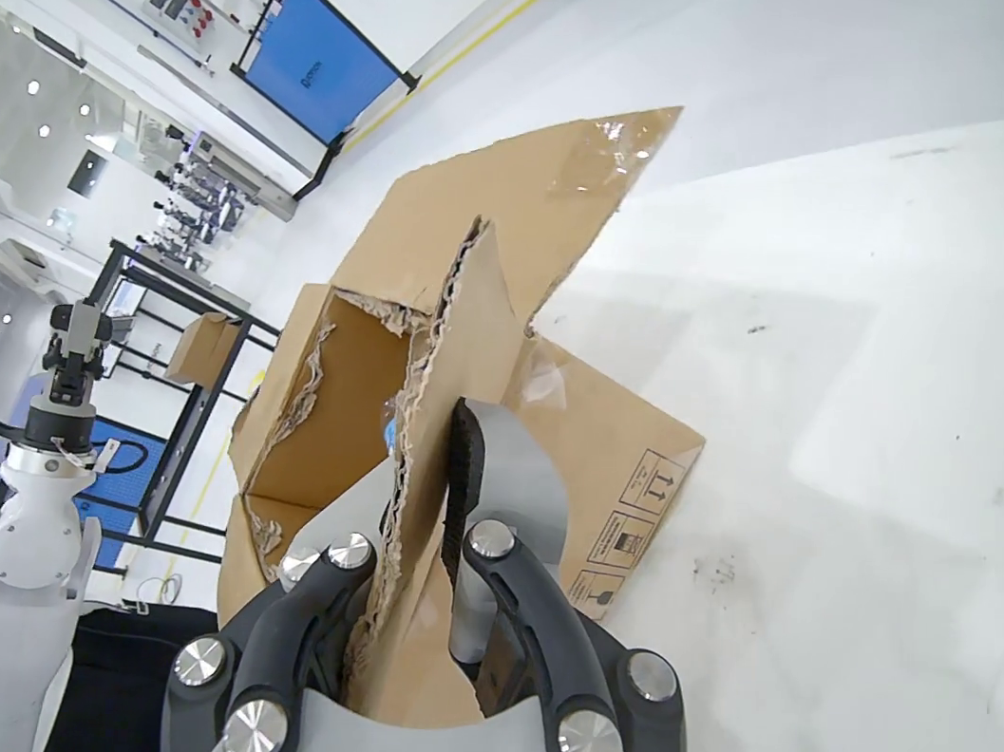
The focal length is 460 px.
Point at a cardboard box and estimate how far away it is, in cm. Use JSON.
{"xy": [202, 347], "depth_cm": 136.3}
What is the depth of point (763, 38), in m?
1.107
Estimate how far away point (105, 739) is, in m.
0.734
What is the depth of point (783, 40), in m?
1.057
